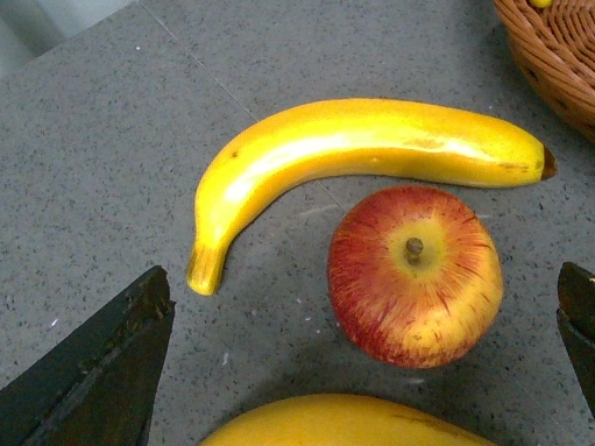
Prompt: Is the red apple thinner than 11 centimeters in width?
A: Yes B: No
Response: A

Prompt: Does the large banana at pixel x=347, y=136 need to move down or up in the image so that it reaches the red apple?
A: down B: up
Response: A

